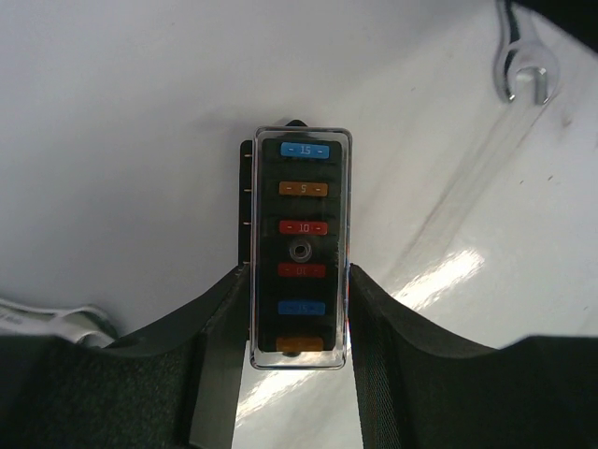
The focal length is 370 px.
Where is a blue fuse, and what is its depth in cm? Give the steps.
Position in the image: (290, 149)
Edges: (280, 148), (329, 152)
Span in the image = sqrt((329 - 280)^2 + (152 - 148)^2) = 49 px
Physical span ≈ 1.9 cm
Depth = focal length * physical span / span in the image = 370 * 1.9 / 49 = 14.3 cm
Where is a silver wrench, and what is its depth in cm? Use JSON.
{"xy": [524, 53], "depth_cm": 19.2}
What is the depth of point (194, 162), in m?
0.174
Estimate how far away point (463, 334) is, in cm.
19.8
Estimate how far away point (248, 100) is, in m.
0.175
